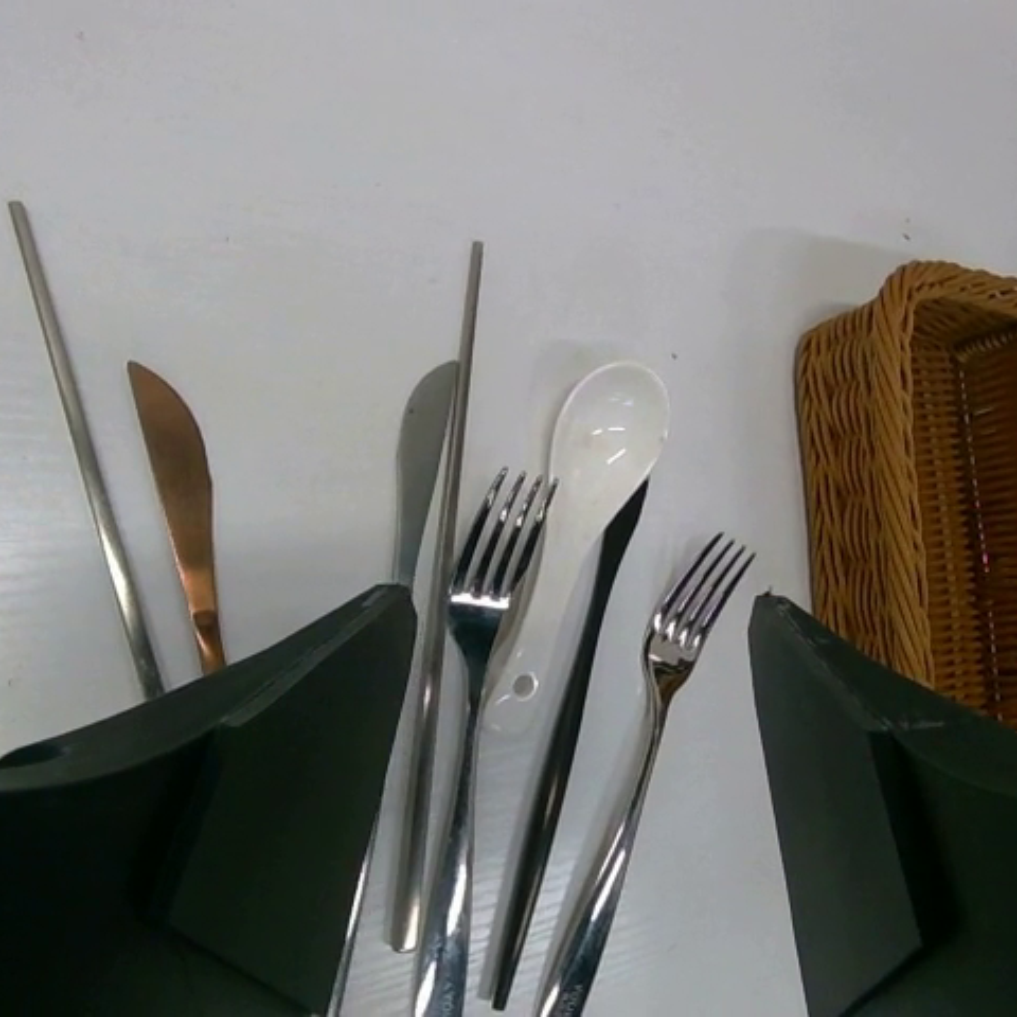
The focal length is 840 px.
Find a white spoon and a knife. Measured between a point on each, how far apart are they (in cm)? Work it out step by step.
White spoon: pixel (615, 414), depth ~ 30.1 cm
Knife: pixel (176, 454), depth ~ 23.3 cm
Difference in the image plane ~ 12.6 cm
Depth difference = 30.1 - 23.3 = 6.8 cm
Distance = sqrt(difference in the image plane**2 + depth difference**2) = sqrt(12.6**2 + 6.8**2) = 14.3 cm
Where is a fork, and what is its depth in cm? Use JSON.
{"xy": [685, 615], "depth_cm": 32.7}
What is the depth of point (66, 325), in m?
0.223
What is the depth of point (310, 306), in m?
0.260
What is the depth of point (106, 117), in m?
0.234
